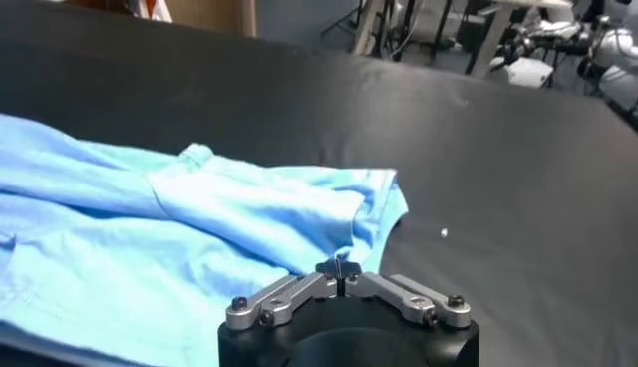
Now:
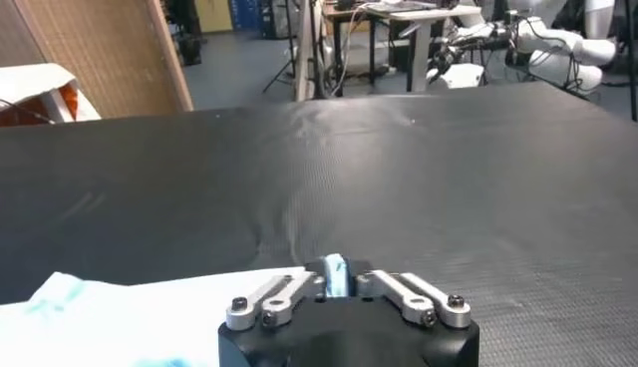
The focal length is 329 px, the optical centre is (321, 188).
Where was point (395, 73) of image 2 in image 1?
[459, 50]
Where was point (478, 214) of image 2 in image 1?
[493, 192]
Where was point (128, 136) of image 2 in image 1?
[215, 49]
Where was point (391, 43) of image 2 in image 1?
[465, 17]
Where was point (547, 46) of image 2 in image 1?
[626, 64]
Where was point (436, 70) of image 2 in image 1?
[502, 58]
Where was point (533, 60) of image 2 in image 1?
[607, 75]
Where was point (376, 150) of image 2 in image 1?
[425, 119]
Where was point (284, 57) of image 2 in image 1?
[351, 3]
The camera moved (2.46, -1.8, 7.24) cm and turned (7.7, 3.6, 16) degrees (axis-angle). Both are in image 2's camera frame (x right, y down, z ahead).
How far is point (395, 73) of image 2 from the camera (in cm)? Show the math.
Same point in image 1: (459, 50)
Lens distortion: small
Corrected for the turn = (459, 50) rotated by (-7.7, -3.6, -16) degrees = (395, 74)
Parallax in y = 74 − 73 = 1 px, too small to triangulate
Estimated depth ≈ 348.7 cm
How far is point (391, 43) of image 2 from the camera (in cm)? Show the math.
Same point in image 1: (465, 17)
Lens distortion: small
Corrected for the turn = (465, 17) rotated by (-7.7, -3.6, -16) degrees = (391, 45)
Parallax in y = 45 − 43 = 2 px, too small to triangulate
Estimated depth ≈ 354.7 cm
